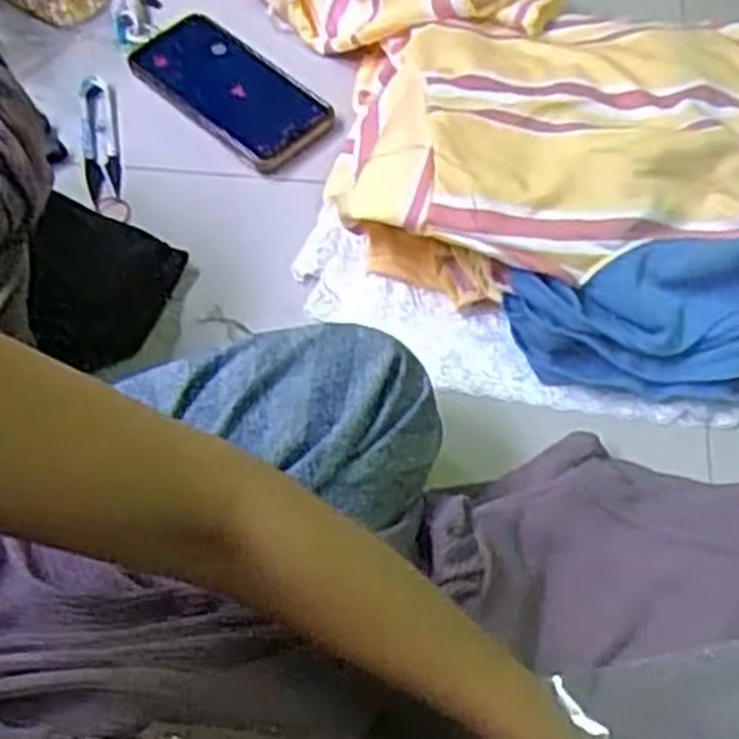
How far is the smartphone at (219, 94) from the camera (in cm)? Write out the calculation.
Edge pixels: (154, 35), (308, 150)
Actual size across the view ≈ 15.0 cm
Size in the image = √((308 − 154)² + (150 − 35)²) = 192 px
Focal length ≈ 940 px
Depth = focal length × actual size ÷ size in the image = 940 × 15.0 ÷ 192 = 73.4 cm
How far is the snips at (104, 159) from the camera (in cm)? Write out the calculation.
Edge pixels: (93, 77), (110, 218)
Actual size across the view ≈ 10.6 cm
Size in the image = √((110 − 93)² + (218 − 77)²) = 142 px
Depth = focal length × actual size ÷ size in the image = 940 × 10.6 ÷ 142 = 70.2 cm
